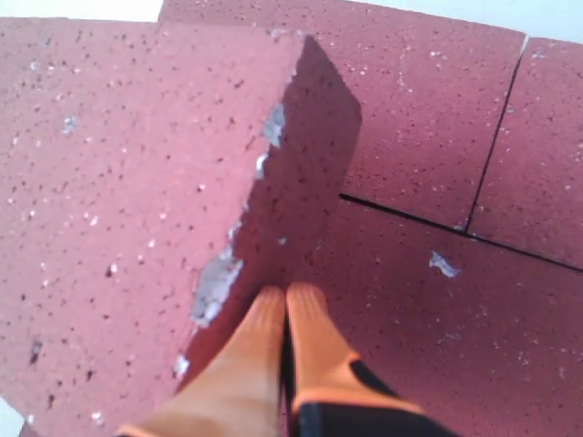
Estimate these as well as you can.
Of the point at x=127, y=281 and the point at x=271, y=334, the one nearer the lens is the point at x=271, y=334.
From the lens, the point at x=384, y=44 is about 0.274 m away.
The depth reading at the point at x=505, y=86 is 0.252 m.
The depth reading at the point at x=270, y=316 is 0.096 m.
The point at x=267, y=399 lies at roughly 0.068 m from the camera.
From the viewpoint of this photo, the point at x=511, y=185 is 0.247 m away.
